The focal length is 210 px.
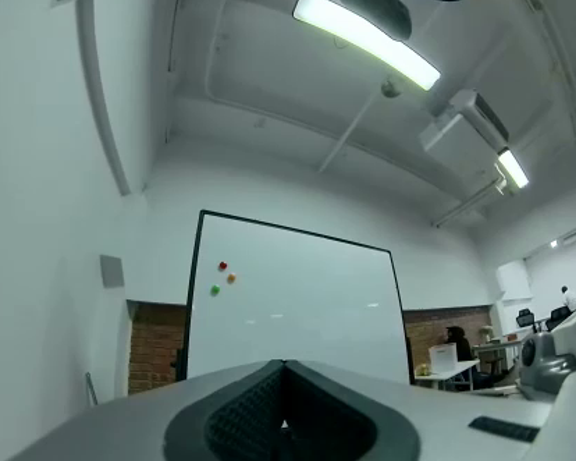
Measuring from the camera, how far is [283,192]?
2.073 metres

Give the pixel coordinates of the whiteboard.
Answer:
[297, 309]

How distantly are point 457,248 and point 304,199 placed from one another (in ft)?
10.315

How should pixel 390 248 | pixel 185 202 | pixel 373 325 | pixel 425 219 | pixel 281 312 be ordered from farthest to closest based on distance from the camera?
pixel 425 219
pixel 390 248
pixel 185 202
pixel 373 325
pixel 281 312

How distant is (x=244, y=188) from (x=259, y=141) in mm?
601

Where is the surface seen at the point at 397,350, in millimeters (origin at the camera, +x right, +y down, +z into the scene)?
(615, 647, 973)

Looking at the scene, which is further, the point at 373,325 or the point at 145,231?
the point at 145,231

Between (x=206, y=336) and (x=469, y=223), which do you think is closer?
(x=206, y=336)

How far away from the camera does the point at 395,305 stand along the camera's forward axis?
44.28 inches

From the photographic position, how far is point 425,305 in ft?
7.172

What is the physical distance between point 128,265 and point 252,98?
5.833 feet

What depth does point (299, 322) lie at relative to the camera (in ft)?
2.677

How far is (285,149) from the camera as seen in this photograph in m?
2.247

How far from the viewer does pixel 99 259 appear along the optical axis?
99.3cm

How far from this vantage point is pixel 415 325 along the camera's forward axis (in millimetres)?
2126

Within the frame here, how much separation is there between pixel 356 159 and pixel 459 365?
2560mm

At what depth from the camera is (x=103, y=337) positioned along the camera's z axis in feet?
2.924

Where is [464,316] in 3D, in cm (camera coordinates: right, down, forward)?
(285.1, 128.9, 262.4)
